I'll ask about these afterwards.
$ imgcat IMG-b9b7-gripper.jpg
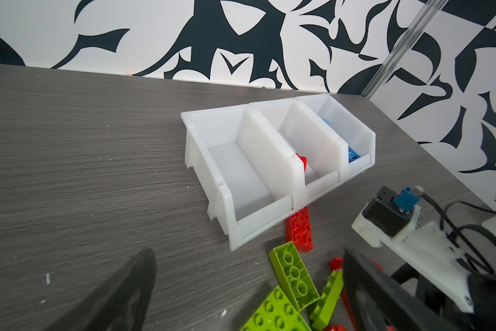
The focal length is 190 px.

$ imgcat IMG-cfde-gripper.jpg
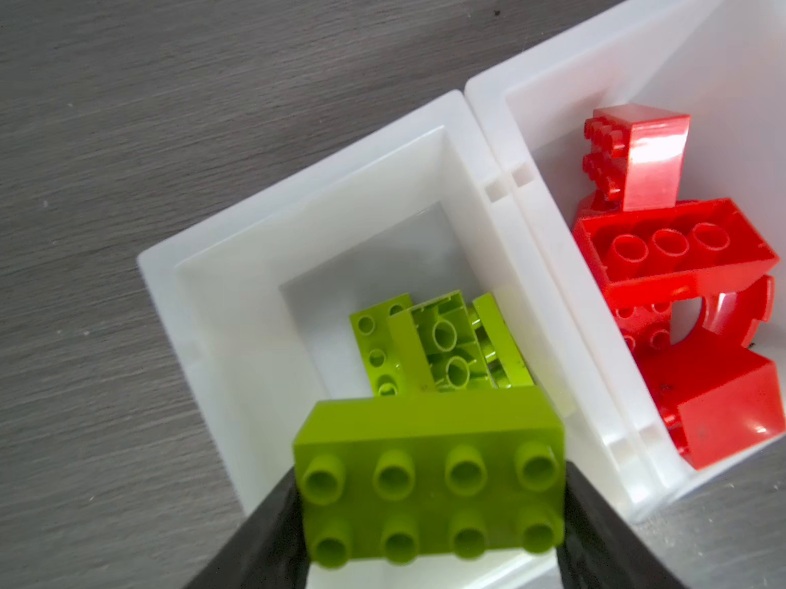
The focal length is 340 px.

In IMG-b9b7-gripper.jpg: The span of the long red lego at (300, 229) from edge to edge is 0.04 m.
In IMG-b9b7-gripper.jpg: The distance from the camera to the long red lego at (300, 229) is 0.28 m.
